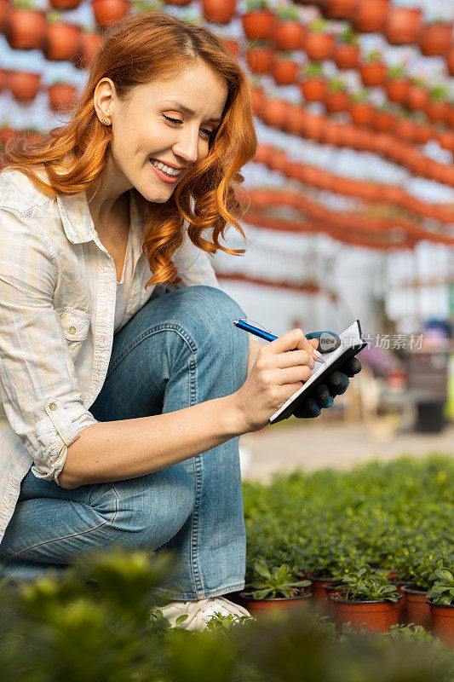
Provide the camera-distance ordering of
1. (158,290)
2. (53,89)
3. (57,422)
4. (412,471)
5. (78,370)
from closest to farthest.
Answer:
(57,422)
(78,370)
(158,290)
(412,471)
(53,89)

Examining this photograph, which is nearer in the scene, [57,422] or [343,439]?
[57,422]

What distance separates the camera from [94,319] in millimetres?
2609

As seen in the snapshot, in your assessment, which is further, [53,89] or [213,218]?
[53,89]

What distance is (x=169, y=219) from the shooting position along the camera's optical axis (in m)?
2.81

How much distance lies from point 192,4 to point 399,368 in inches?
480

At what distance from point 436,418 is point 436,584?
13694 mm

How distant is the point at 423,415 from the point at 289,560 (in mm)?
13167

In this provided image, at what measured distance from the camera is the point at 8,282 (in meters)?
2.24

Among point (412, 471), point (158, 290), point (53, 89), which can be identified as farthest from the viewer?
point (53, 89)

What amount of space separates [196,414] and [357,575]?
1.61ft

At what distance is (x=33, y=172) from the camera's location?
247 centimetres

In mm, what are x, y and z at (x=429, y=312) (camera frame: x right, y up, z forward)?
(4468, 629, 33469)

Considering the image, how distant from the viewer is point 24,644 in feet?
5.46

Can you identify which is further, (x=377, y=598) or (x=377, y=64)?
(x=377, y=64)

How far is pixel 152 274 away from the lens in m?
2.89

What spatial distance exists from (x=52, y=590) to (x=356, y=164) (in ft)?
61.0

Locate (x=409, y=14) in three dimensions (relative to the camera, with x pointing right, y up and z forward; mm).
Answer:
(1014, 1812, 8445)

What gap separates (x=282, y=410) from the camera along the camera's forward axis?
2027 mm

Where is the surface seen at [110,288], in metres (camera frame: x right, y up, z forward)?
(-0.20, 0.09, 2.64)

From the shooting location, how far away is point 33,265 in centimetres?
231

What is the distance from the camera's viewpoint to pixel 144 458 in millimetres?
2172

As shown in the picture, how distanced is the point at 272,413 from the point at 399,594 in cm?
51
